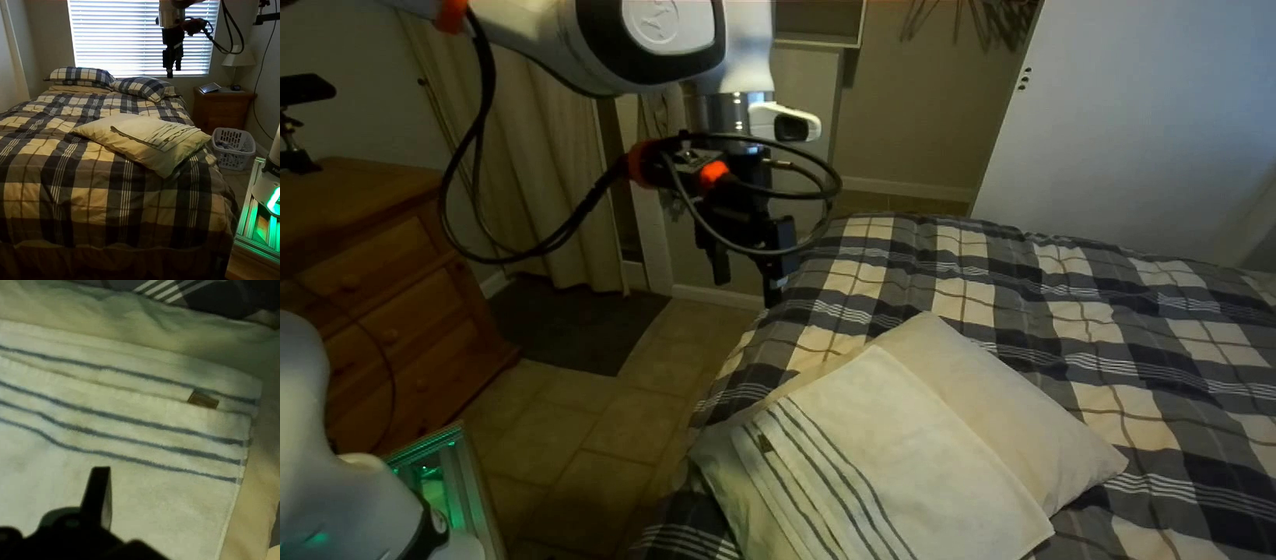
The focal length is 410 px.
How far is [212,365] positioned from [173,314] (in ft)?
0.27

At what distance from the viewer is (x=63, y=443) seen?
19.55 inches

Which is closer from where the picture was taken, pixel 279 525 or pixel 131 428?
pixel 131 428

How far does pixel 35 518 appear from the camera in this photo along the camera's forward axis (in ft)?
1.80

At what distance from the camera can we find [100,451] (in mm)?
484

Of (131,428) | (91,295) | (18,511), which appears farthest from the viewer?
(18,511)

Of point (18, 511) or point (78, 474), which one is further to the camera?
point (18, 511)

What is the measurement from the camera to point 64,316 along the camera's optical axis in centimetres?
49.5

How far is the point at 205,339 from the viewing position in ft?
1.56

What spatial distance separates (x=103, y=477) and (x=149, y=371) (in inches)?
12.88

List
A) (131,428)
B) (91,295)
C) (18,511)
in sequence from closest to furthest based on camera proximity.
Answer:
1. (131,428)
2. (91,295)
3. (18,511)

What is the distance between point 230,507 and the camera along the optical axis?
18.77 inches

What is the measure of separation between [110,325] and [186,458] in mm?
179

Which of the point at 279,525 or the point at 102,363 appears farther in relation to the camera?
the point at 279,525

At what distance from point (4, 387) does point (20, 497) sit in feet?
0.48

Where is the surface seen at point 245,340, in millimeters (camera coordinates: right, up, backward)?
(123, 93, -480)

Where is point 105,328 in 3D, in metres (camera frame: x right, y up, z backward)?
(-0.040, 0.108, -0.485)

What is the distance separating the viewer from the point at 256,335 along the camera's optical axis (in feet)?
1.59

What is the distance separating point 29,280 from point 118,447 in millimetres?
237

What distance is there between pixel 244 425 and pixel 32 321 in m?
0.28

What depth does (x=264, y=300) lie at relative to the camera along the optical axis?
54.9 centimetres

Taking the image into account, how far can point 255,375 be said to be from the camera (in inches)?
18.55

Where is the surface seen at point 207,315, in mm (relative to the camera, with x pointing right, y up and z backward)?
(82, 127, -501)
